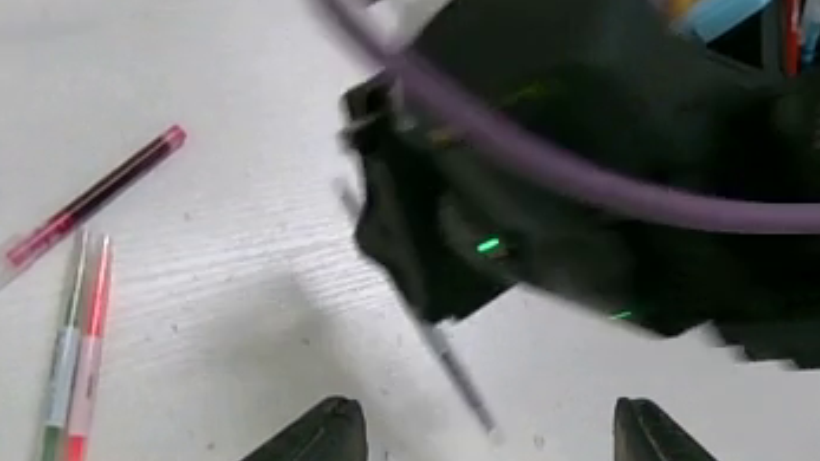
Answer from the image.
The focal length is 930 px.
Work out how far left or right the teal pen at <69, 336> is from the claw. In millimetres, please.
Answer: left 207
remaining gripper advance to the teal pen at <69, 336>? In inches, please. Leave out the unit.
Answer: 7
